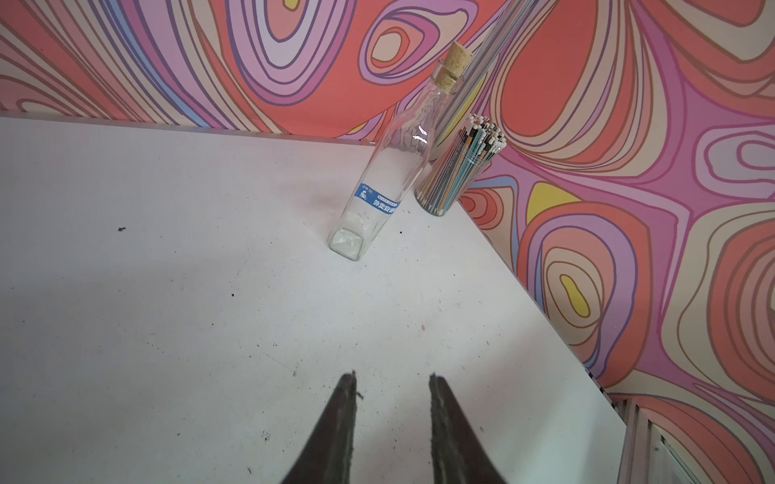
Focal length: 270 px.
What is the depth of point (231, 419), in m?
0.232
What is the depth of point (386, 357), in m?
0.337
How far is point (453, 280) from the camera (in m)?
0.490
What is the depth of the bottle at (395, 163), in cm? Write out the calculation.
Real size ≈ 27.3 cm
Endpoints: (342, 255), (464, 47)
Size in the image = √((464 − 342)² + (255 − 47)²) = 241 px
Depth = focal length × real size / size in the image = 270 × 27.3 / 241 = 30.6 cm
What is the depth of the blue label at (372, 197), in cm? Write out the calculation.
Real size ≈ 5.0 cm
Endpoints: (357, 189), (394, 210)
Size in the image = √((394 − 357)² + (210 − 189)²) = 43 px
Depth = focal length × real size / size in the image = 270 × 5.0 / 43 = 31.4 cm
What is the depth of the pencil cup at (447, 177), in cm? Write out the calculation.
Real size ≈ 15.2 cm
Endpoints: (421, 206), (475, 147)
Size in the image = √((475 − 421)² + (206 − 147)²) = 80 px
Depth = focal length × real size / size in the image = 270 × 15.2 / 80 = 51.3 cm
